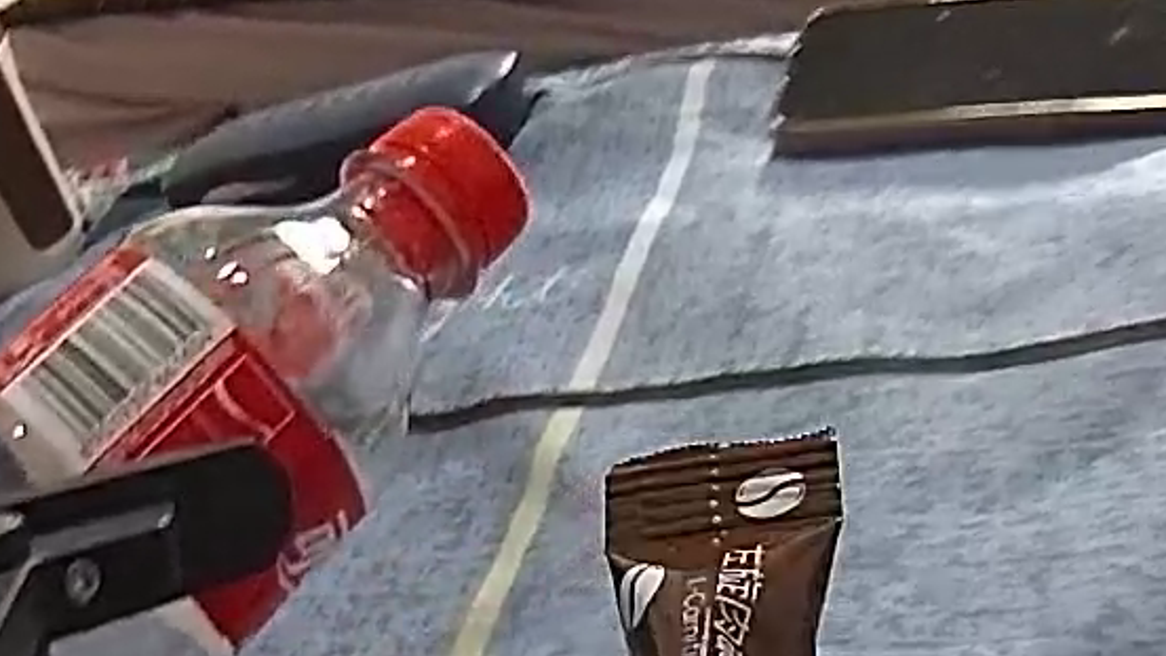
Operator: If a flash went off at the camera, which object would its light reach last, the red lid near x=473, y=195 or the coffee sachet near x=720, y=538?
Robot: the red lid
Operator: If a spotlight sweeping sideways lit the coffee sachet near x=720, y=538 first and then the red lid, which way was it moving, left or right?
Robot: left
Operator: Which of the coffee sachet near x=720, y=538 or the red lid would a wiper moving downward from the image's top border reach sooner?
Robot: the red lid
Operator: Working up from the photo's lower edge, would the coffee sachet near x=720, y=538 be met later than the red lid?
Robot: no
Operator: Suppose a laser rangefinder on the camera measures both. Which reflection returns later, the coffee sachet near x=720, y=538 or the red lid?
Robot: the red lid
Operator: Suppose the robot is aiming for the red lid but is positioned above the coffee sachet near x=720, y=538 by mistake. To fix this, should it move left or right?
Robot: left
